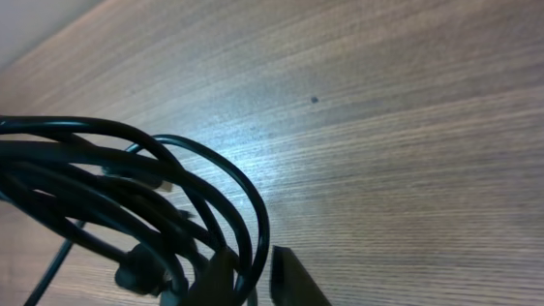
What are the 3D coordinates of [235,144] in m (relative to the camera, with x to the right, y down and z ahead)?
(-0.033, -0.008, 0.282)

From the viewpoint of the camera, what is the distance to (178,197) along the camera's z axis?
0.312 metres

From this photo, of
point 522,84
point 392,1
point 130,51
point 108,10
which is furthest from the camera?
point 108,10

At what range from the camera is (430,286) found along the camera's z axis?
0.203 m

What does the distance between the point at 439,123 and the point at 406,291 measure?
111 mm

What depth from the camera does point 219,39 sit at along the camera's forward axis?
29.8 cm

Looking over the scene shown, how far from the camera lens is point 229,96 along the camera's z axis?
0.288 meters

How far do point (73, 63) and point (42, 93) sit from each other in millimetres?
92

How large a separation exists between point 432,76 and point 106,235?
0.365 meters

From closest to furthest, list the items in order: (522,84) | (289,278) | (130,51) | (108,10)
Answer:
(289,278) < (522,84) < (130,51) < (108,10)

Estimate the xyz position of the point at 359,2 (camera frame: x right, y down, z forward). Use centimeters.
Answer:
(6.5, -11.3, 23.5)

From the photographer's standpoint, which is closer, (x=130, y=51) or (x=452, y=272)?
(x=452, y=272)

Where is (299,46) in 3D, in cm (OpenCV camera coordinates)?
(2.2, -8.7, 25.7)

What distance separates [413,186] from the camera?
211mm

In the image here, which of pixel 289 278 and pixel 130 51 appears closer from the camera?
pixel 289 278

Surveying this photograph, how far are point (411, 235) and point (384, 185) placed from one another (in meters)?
0.036

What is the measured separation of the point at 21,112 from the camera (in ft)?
1.636

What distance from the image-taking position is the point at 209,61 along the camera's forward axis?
0.303m

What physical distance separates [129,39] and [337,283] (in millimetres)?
348

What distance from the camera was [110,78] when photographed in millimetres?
381

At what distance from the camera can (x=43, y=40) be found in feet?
1.565

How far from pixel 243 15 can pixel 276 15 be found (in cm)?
3.6

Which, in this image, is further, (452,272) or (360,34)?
(360,34)
